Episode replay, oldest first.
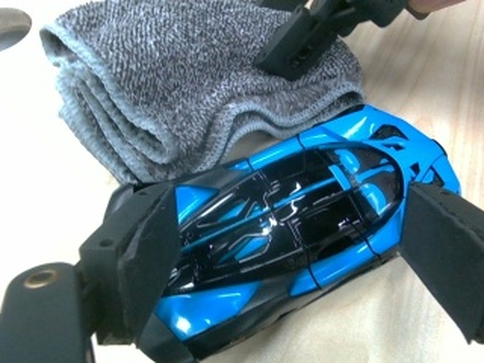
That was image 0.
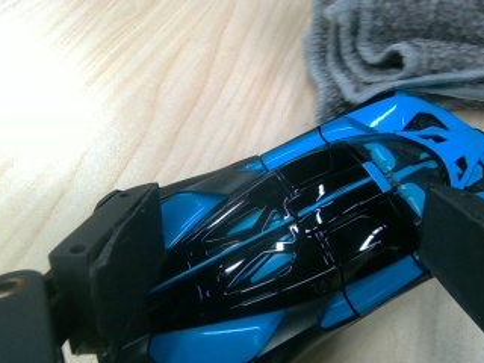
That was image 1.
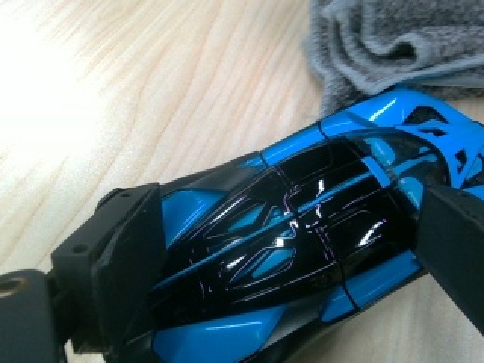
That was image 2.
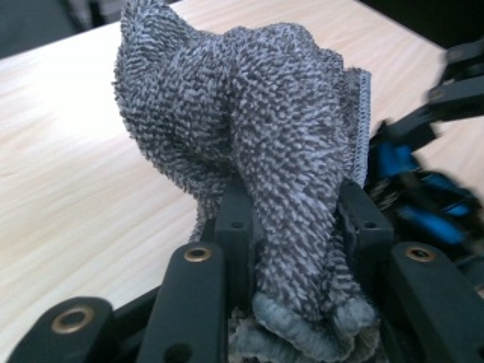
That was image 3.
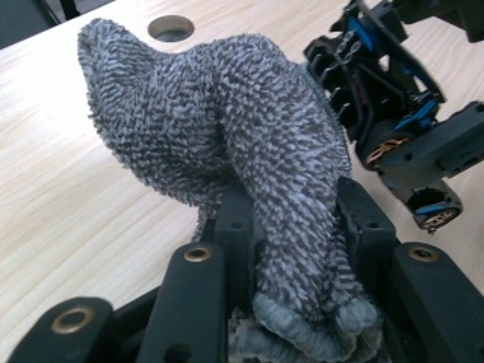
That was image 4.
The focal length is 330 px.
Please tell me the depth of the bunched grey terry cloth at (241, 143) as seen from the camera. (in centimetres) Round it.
Approx. 8 cm
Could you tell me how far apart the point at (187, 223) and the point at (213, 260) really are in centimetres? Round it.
Approx. 17 cm
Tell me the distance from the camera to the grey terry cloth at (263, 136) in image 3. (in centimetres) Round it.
Approx. 8 cm
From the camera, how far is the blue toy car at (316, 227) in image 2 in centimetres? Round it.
Approx. 9 cm
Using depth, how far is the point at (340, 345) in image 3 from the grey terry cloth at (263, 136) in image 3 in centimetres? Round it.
Approx. 5 cm
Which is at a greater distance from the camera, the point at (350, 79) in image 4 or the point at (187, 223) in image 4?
The point at (187, 223) in image 4
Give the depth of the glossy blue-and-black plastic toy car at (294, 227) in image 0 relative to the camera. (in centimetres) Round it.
Approx. 12 cm
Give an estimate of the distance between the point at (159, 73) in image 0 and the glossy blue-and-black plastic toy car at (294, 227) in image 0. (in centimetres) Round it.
Approx. 9 cm
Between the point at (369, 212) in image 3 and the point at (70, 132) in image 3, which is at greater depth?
The point at (70, 132) in image 3
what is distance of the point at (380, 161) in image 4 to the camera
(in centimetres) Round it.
Approx. 13 cm
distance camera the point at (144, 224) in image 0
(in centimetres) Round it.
Approx. 7 cm
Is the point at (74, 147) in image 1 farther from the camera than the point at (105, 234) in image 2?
Yes
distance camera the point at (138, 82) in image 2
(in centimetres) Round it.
Approx. 17 cm
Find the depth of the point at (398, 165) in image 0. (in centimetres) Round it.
Approx. 13 cm
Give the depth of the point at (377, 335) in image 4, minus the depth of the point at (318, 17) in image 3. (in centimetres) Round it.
-35 cm
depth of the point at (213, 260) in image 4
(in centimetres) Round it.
Approx. 7 cm
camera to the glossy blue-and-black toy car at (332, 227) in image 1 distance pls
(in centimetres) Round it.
Approx. 10 cm
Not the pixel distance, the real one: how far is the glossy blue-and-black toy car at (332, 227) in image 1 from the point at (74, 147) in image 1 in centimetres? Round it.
Approx. 12 cm
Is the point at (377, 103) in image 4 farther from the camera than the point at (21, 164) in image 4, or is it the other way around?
The point at (21, 164) in image 4
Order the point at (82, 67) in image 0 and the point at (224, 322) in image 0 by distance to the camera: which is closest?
The point at (224, 322) in image 0
